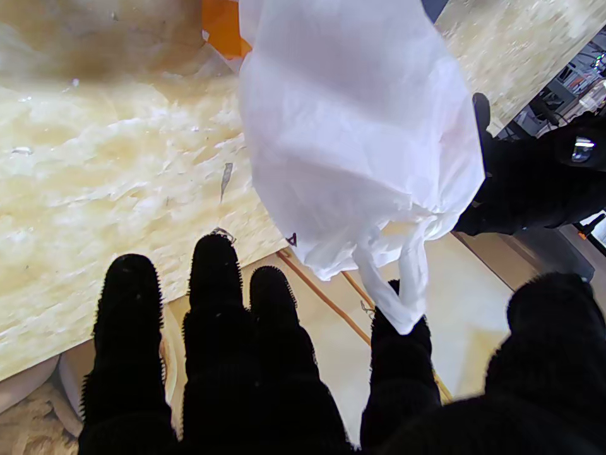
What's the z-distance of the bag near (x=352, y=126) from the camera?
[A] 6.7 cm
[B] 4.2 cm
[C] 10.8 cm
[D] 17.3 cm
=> [C]
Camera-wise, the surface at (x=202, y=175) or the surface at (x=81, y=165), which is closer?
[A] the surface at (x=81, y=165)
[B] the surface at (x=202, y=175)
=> [A]
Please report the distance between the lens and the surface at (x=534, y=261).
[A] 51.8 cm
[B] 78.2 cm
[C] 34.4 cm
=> [B]
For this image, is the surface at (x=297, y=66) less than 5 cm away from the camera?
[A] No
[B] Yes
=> [A]
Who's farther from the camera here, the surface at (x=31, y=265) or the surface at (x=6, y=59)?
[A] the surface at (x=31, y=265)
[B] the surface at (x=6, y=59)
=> [A]
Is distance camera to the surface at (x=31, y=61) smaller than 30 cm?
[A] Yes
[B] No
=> [A]
